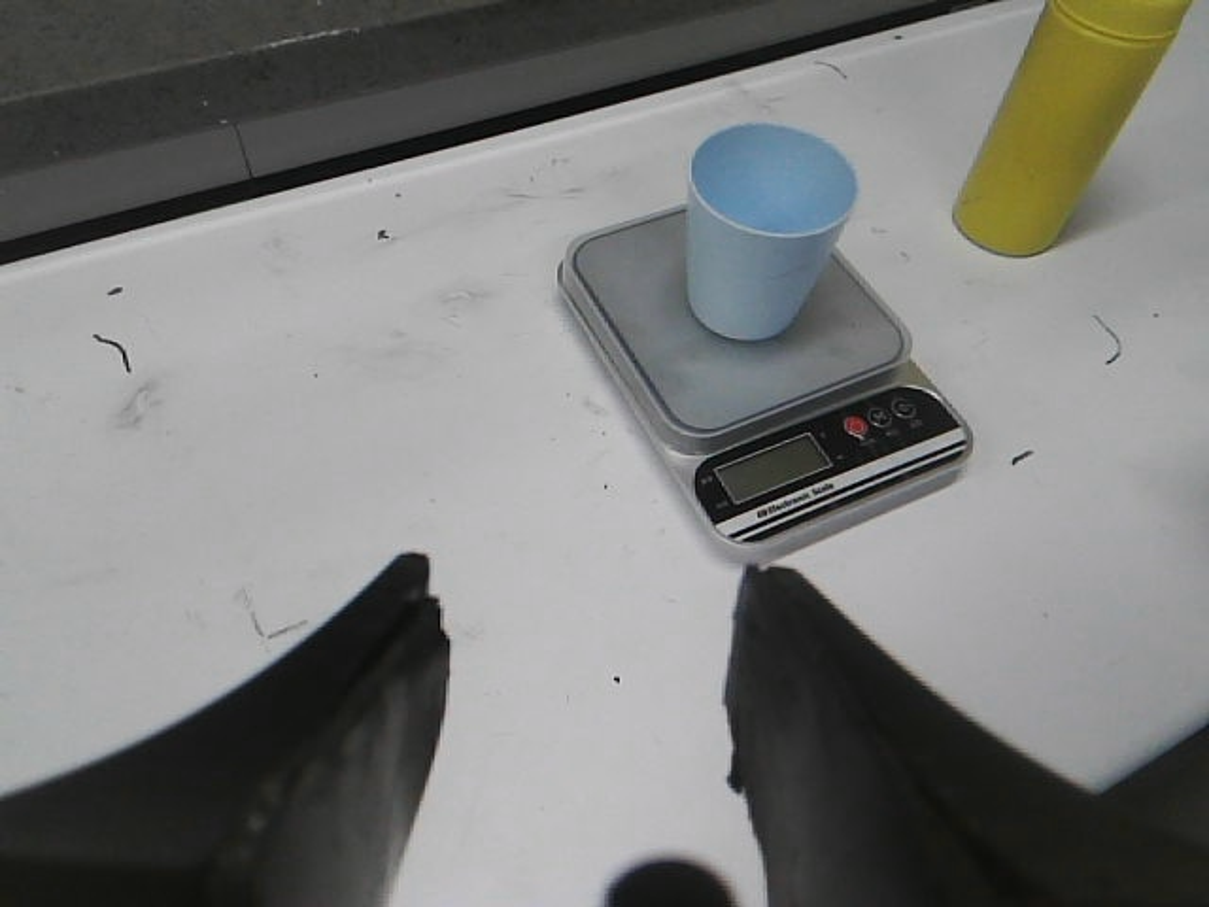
Judging by the image, how wide do you think the cup near (769, 188) is, in cm?
Roughly 6.8 cm
What's the end-to-end length of the cup near (769, 188), in cm?
Roughly 10.0 cm
what's the real distance the bottle near (1092, 51) to the cup near (769, 188)
[cm]
Roughly 16.9 cm
